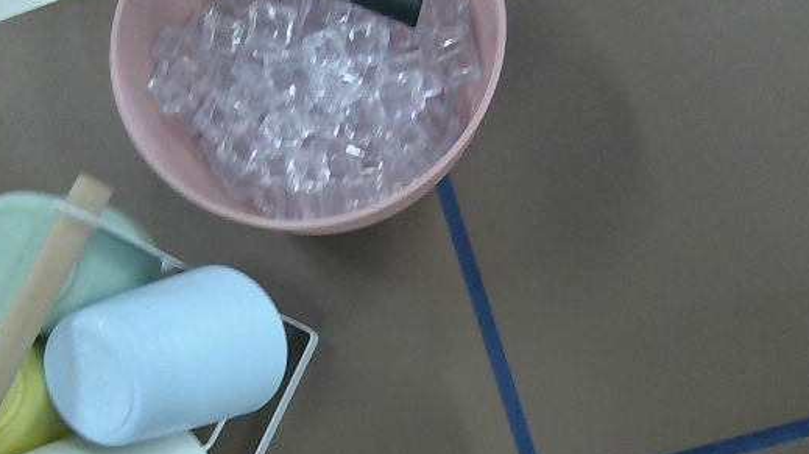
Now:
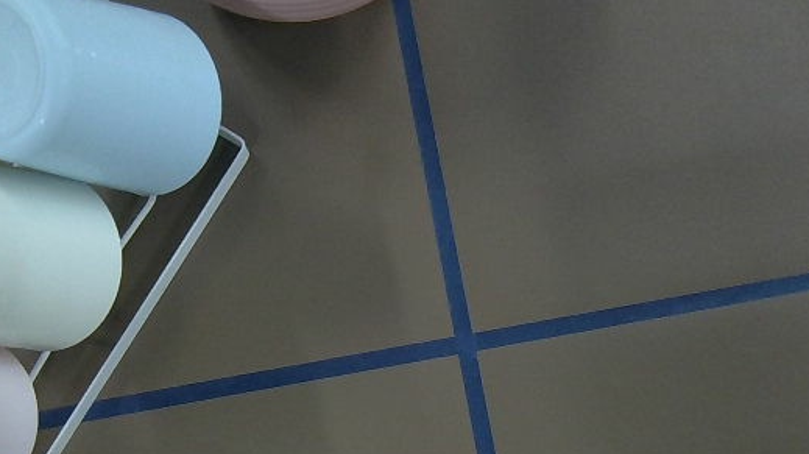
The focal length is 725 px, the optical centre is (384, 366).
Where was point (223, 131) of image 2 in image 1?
[292, 323]
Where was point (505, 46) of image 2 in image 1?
[549, 202]
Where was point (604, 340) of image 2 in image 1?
out of view
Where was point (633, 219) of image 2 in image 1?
[695, 357]
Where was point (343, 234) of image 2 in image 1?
[413, 402]
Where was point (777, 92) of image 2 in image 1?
out of view
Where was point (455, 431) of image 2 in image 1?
out of view
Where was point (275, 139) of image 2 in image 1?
[342, 320]
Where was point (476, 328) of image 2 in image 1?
out of view
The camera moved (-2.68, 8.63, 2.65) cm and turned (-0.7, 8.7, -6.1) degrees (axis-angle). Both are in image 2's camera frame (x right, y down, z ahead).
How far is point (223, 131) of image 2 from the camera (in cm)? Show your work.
Match in image 1: (292, 323)
Lens distortion: small
Without the rotation = (292, 323) rotated by (0.7, -8.7, 6.1) degrees = (183, 297)
Disparity in y = 297 - 131 = 166 px
Pixels from centre = 297 - 366 = -69 px
Depth = (focal length * move down - pixels from centre * move ahead) / disparity = (725 * 8.63 - (-69) * 2.65) / 166 = (6256.75 - (-182.85)) / 166 = 6439.6 / 166 = 38.8 cm
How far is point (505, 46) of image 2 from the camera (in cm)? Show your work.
Match in image 1: (549, 202)
Lens distortion: small
Without the rotation = (549, 202) rotated by (0.7, -8.7, 6.1) degrees = (453, 209)
Disparity in y = 209 - 46 = 163 px
Pixels from centre = 209 - 366 = -157 px
Depth = (focal length * move down - pixels from centre * move ahead) / disparity = (725 * 8.63 - (-157) * 2.65) / 163 = (6256.75 - (-416.05)) / 163 = 6672.8 / 163 = 40.9 cm
